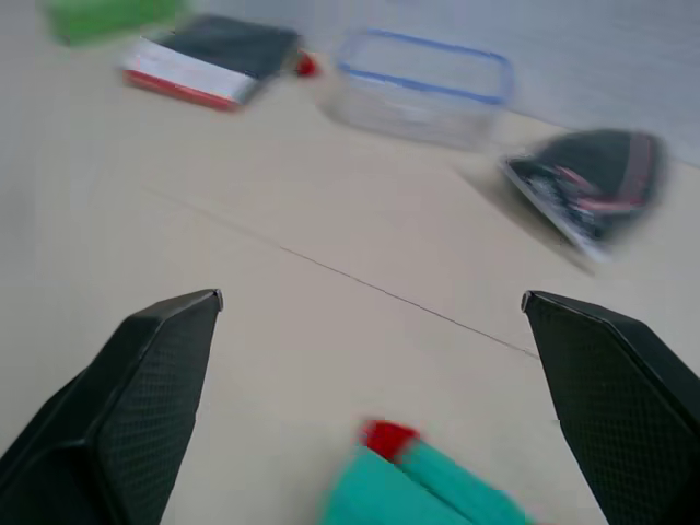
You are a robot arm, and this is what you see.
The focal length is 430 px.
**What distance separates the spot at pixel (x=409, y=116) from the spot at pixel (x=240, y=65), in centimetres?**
23.6 centimetres.

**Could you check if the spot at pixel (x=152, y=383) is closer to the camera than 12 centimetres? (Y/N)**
Y.

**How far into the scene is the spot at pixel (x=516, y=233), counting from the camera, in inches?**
15.3 inches.

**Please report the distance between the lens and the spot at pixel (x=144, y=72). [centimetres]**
54.1 centimetres.

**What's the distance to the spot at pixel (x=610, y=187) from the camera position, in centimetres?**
39.9 centimetres.

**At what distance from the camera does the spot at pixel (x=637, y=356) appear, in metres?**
0.065 metres.

